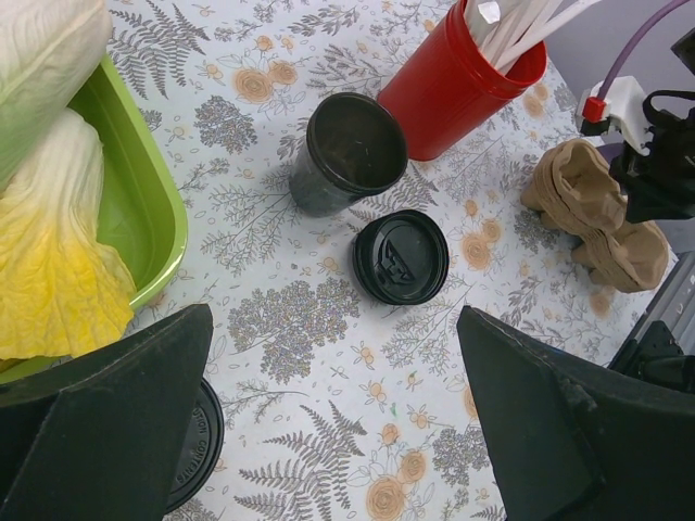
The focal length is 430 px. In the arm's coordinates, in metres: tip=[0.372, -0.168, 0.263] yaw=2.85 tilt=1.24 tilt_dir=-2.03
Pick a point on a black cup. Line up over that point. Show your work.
Black cup: at (353, 154)
Spot straight below the gripper: (216, 368)
Error right in the image ≈ 0.101 m
Error up in the image ≈ 0.203 m
Image right, in the arm's axes = (cos(yaw), sin(yaw)) = (cos(2.85), sin(2.85)) = (-0.958, 0.287)
Image up, in the arm's axes = (-sin(yaw), cos(yaw)) = (-0.287, -0.958)
Move = error right × image right + error up × image up = 0.101 × (-0.958, 0.287) + 0.203 × (-0.287, -0.958) = (-0.155, -0.165) m
Goal = tip + move = (0.372, -0.168) + (-0.155, -0.165) = (0.217, -0.333) m
Length of the move = √((-0.155)² + (-0.165)²) = 0.226 m
Lined up already (within 0.02 m)? 0.226 ≥ 0.02, so no
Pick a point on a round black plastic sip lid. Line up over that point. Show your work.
Round black plastic sip lid: at (197, 461)
Spot straight below the gripper: (216, 368)
Error right in the image ≈ -0.022 m
Error up in the image ≈ -0.061 m
Image right, in the arm's axes = (cos(yaw), sin(yaw)) = (cos(2.85), sin(2.85)) = (-0.958, 0.287)
Image up, in the arm's axes = (-sin(yaw), cos(yaw)) = (-0.287, -0.958)
Move = error right × image right + error up × image up = -0.022 × (-0.958, 0.287) + (-0.061) × (-0.287, -0.958) = (0.039, 0.052) m
Goal = tip + move = (0.372, -0.168) + (0.039, 0.052) = (0.411, -0.116) m
Length of the move = √(0.039² + 0.052²) = 0.065 m
Lined up already (within 0.02 m)? 0.065 ≥ 0.02, so no
